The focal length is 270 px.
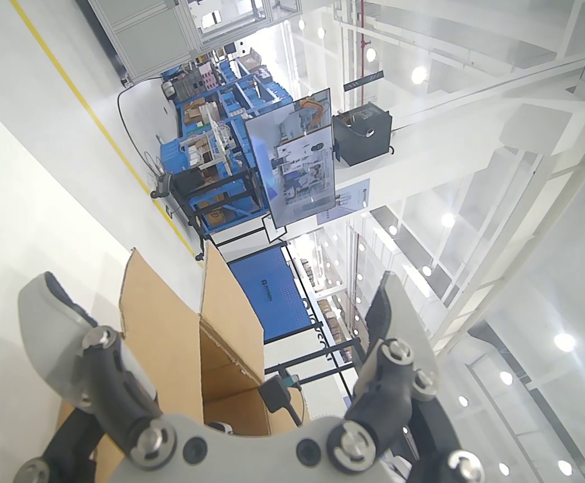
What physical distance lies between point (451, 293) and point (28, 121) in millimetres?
6265

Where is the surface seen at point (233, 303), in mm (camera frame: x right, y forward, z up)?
(-91, 400, -95)

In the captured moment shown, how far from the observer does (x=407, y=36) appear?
4.58 meters

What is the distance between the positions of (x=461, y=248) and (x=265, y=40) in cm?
546.5

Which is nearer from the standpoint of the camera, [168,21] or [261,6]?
[168,21]

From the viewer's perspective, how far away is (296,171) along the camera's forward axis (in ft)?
10.60

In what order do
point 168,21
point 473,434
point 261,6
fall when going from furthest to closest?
point 473,434 → point 261,6 → point 168,21

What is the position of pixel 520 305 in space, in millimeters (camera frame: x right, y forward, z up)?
(3833, 4754, -1072)

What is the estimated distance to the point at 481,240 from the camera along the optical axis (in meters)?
4.82

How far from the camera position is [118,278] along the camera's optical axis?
0.40 metres

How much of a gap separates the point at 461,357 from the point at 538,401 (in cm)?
146.0

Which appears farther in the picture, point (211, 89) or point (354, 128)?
point (211, 89)

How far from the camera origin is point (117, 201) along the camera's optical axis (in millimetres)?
1716

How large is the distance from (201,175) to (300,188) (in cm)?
120.4

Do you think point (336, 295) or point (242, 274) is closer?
point (242, 274)

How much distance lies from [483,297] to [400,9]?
5051 mm

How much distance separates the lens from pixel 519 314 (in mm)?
4760

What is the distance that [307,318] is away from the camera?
11.550 feet

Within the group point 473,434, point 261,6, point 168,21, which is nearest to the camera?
point 168,21

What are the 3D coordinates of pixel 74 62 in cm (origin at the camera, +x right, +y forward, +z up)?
(-159.1, 176.3, 134.1)

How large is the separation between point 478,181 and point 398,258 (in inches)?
71.76

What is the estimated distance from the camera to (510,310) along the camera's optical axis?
492.0cm

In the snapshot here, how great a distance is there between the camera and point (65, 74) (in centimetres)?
159.3
